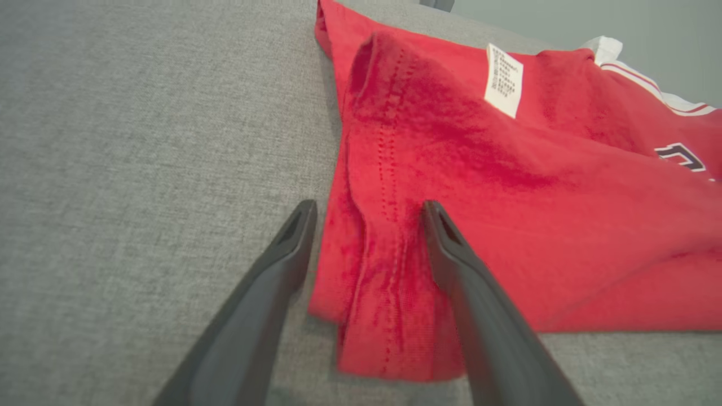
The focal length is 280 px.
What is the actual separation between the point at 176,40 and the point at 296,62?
68 millimetres

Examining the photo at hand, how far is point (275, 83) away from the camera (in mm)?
145

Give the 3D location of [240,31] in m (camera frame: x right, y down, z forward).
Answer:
(-0.075, -0.101, 0.167)

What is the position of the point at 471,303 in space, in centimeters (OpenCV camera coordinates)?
(2.8, 2.8, 6.9)

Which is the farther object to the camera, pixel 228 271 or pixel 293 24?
pixel 293 24

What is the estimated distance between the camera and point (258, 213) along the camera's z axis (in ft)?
0.338

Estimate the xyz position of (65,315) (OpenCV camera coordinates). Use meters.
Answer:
(-0.087, 0.036, 0.075)

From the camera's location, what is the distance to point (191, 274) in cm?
8.8

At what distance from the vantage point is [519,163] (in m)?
0.126

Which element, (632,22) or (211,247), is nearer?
(211,247)

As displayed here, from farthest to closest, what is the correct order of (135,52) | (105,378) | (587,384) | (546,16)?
(546,16)
(135,52)
(587,384)
(105,378)

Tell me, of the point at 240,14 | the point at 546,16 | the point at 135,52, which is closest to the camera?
the point at 135,52

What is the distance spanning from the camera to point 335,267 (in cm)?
9.5

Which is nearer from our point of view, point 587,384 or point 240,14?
point 587,384

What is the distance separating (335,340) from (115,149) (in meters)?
0.111

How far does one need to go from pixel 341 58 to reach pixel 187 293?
0.428 ft

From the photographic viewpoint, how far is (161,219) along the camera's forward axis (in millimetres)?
94

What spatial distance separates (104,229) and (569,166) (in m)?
0.193

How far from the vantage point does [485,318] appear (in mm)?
65

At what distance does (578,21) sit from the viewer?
58.3 cm

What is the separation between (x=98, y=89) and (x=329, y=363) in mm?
153

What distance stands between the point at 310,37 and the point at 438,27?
0.411 feet

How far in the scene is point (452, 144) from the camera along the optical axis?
123 mm
